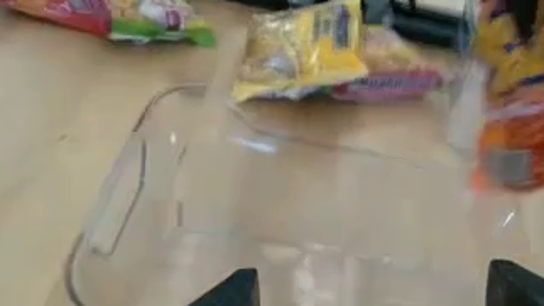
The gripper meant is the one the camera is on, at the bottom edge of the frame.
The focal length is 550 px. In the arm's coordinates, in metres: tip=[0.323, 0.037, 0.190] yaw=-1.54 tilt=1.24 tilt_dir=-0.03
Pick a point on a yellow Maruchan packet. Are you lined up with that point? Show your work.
Yellow Maruchan packet: pixel (301, 54)
Going straight down, the gripper lands: below the picture
Error right in the picture ≈ -0.001 m
Error up in the picture ≈ 0.375 m
Picture right, in the arm's axes = (cos(yaw), sin(yaw)) = (cos(-1.54), sin(-1.54)) = (0.031, -1.000)
Picture up, in the arm's axes = (-sin(yaw), cos(yaw)) = (1.000, 0.031)
Move = error right × picture right + error up × picture up = -0.001 × (0.031, -1.000) + 0.375 × (1.000, 0.031) = (0.375, 0.013) m
New position = tip + move = (0.323, 0.037) + (0.375, 0.013) = (0.698, 0.050) m
Length of the move = √(0.375² + 0.013²) = 0.375 m
Lined up (within 0.02 m)? 0.375 ≥ 0.02, so no
